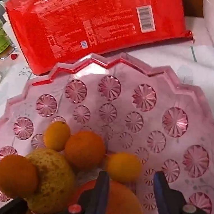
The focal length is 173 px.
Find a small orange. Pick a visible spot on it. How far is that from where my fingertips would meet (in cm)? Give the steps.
Where the fingertips would meet: pixel (132, 178), depth ≈ 12.9 cm
Small orange: pixel (123, 167), depth ≈ 16.8 cm
Ahead = object depth − fingertip depth = 16.8 − 12.9 = 3.9 cm
Right of the fingertips ≈ -0.9 cm
Down from the fingertips ≈ -0.1 cm
Total distance = √(ahead² + right² + down²) = √(3.9² + (-0.9)² + (-0.1)²) = 4.0 cm
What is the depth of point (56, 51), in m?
0.232
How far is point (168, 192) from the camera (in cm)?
9.2
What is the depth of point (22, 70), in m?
0.314
